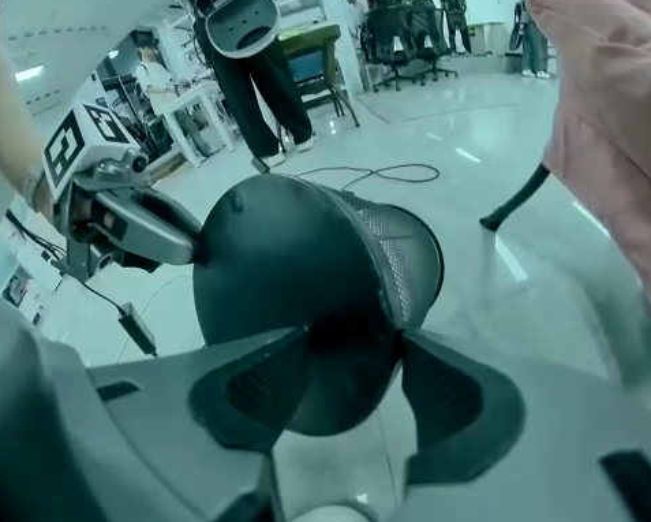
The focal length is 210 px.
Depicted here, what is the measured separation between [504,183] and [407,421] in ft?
2.182

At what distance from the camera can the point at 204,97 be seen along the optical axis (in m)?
1.465

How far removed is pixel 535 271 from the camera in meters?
0.293

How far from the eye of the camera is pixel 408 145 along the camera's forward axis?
2.590 feet

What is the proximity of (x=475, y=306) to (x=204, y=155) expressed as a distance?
9.940ft

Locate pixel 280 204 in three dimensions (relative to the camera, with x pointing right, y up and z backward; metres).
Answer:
(-0.024, 0.029, -0.105)

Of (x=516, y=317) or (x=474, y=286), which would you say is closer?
(x=516, y=317)

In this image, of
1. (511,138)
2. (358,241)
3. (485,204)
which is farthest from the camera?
(511,138)

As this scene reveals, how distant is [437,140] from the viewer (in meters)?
0.747

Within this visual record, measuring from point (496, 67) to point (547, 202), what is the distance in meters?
3.799

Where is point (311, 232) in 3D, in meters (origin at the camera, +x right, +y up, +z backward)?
(-0.007, 0.013, -0.099)

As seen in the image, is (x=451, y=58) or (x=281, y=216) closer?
(x=281, y=216)

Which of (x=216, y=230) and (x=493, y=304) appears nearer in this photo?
(x=216, y=230)

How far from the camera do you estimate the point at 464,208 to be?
46.1cm

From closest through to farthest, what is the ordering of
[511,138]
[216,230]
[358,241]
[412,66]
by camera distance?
1. [358,241]
2. [216,230]
3. [511,138]
4. [412,66]

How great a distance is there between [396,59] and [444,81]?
0.714 metres

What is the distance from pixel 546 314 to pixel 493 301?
107 millimetres

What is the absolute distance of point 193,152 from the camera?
217.9 centimetres

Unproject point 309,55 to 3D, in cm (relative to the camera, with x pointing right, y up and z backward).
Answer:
(-20.0, 156.1, -115.3)

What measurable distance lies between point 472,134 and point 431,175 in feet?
1.467

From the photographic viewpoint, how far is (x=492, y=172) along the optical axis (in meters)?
0.501

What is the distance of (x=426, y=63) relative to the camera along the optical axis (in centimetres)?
180.0

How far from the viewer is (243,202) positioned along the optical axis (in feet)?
0.386
